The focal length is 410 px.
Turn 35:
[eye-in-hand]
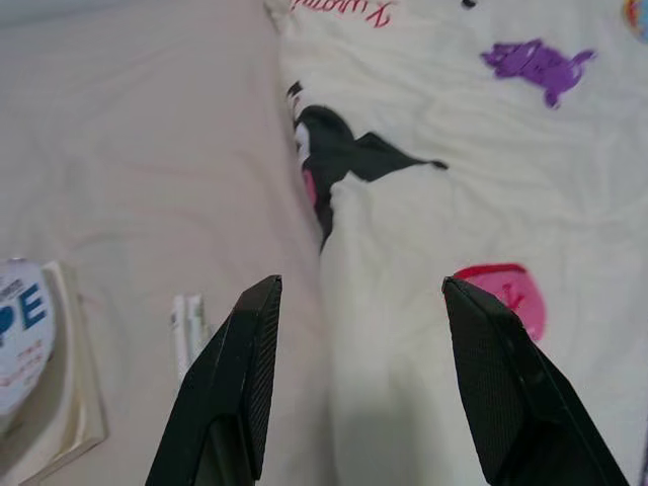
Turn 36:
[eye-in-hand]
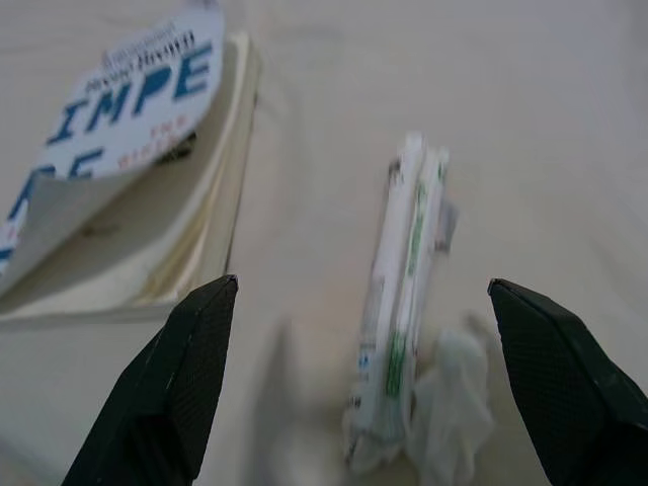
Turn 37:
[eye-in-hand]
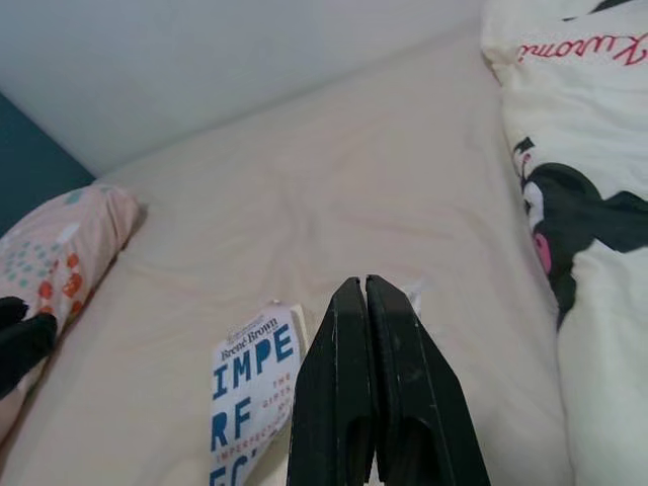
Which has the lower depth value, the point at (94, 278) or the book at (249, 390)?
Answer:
Looking at the point at (94, 278) and the book at (249, 390), what sits nearer the lens is the book at (249, 390).
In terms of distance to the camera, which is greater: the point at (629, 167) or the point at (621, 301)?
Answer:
Between the point at (629, 167) and the point at (621, 301), the one lying at greater depth is the point at (629, 167).
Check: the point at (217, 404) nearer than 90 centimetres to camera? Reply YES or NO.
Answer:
YES.
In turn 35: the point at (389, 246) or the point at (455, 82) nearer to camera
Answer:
Of the point at (389, 246) and the point at (455, 82), nearest the camera position is the point at (389, 246).
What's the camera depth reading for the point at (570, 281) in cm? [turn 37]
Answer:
Relative to the camera, the point at (570, 281) sits at a depth of 34 centimetres.
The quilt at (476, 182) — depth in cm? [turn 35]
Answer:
Judging by eye, the quilt at (476, 182) is 37 centimetres from the camera.
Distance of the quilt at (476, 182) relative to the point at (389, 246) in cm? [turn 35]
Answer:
The segment joining the point at (389, 246) and the quilt at (476, 182) has a length of 11 centimetres.
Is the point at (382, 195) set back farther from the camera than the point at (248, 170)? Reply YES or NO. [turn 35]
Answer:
NO.
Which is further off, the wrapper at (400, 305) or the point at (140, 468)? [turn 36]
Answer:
In terms of distance to the camera, between the wrapper at (400, 305) and the point at (140, 468) the larger belongs to the wrapper at (400, 305).
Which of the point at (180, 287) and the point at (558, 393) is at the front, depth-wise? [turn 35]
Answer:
Measured from the camera, the closer of the point at (180, 287) and the point at (558, 393) is the point at (558, 393).
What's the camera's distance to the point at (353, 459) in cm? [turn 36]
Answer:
The distance from the camera to the point at (353, 459) is 13 centimetres.
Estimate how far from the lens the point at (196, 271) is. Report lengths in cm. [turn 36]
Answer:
The distance from the camera to the point at (196, 271) comes out to 18 centimetres.
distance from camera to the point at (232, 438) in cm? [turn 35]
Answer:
The depth of the point at (232, 438) is 7 centimetres.
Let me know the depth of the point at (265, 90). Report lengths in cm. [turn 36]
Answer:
The point at (265, 90) is at a depth of 26 centimetres.
